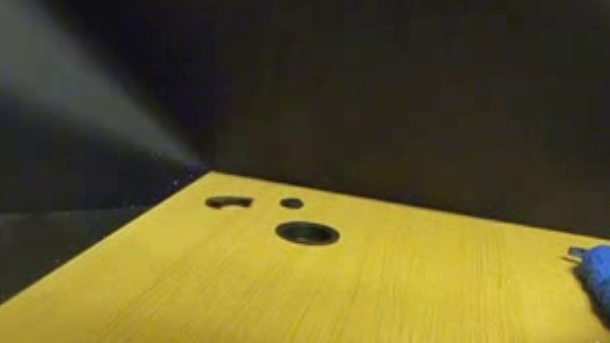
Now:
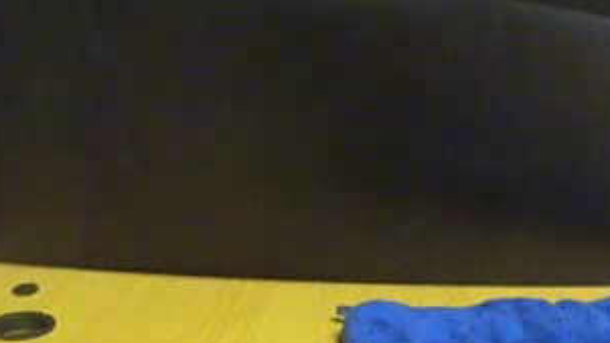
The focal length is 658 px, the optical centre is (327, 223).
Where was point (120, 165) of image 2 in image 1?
[409, 109]
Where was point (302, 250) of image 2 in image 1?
[535, 201]
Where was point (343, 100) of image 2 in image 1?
[606, 84]
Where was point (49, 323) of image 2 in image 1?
[330, 234]
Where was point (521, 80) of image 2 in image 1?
out of view
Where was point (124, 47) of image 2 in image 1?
[438, 13]
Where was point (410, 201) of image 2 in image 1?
out of view
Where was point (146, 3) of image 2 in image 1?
out of view
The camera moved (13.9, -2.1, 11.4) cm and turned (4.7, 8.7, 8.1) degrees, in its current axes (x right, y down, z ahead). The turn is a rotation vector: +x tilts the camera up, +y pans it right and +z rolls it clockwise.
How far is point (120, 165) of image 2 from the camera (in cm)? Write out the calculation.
In image 1: (409, 109)
Lens distortion: too large to triangulate
Depth by eye ≈ 52.4 cm
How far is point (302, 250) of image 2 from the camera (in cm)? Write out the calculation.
In image 1: (535, 201)
Lens distortion: too large to triangulate
Depth by eye ≈ 56.7 cm
